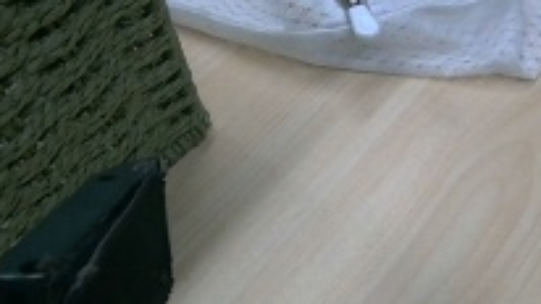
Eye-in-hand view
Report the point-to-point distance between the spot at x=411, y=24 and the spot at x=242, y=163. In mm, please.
91 millimeters.
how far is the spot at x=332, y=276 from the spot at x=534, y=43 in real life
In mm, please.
140 millimeters.
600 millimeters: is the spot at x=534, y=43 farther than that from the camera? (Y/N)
N.
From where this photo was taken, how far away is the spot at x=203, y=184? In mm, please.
218 millimeters.
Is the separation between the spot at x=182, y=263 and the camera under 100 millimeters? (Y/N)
N.
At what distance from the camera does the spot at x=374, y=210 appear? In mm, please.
203 millimeters.
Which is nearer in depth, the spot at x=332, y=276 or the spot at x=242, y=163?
The spot at x=332, y=276.
